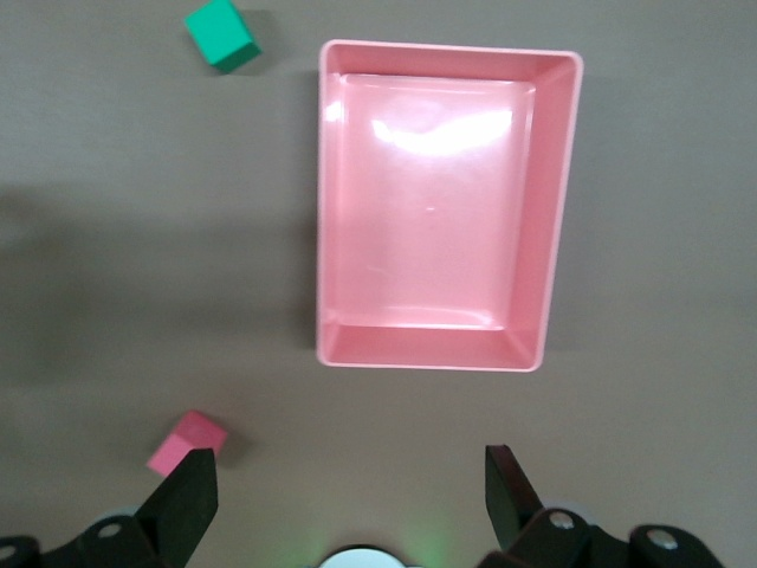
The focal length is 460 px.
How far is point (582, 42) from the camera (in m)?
0.500
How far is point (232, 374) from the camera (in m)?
0.602
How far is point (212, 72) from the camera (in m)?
0.504
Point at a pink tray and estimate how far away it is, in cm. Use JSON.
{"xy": [447, 141], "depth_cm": 52.6}
